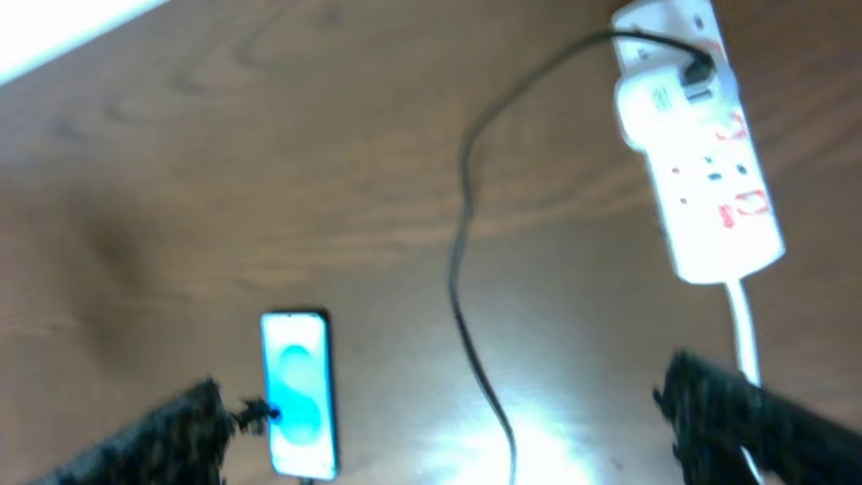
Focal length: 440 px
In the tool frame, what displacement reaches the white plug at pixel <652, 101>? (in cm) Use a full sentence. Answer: Measured from the fingertips in the gripper's own frame, the white plug at pixel <652, 101> lies 14.8 cm right, 3.5 cm up and 22.9 cm forward.
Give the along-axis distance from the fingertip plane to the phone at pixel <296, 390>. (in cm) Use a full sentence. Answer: Projected onto the approach axis, the distance from the fingertips to the phone at pixel <296, 390> comes to 25.7 cm.
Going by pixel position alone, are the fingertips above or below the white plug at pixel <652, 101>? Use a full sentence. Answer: The fingertips appear below the white plug at pixel <652, 101> in the shot.
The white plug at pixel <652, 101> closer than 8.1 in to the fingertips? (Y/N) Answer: N
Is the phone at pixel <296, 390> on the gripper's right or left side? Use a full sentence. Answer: The phone at pixel <296, 390> is positioned to the gripper's left.
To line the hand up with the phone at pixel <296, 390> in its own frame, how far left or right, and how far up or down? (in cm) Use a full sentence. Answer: The sideways and vertical offset from the gripper's axis to the phone at pixel <296, 390> is 13.0 cm left and 24.1 cm down.
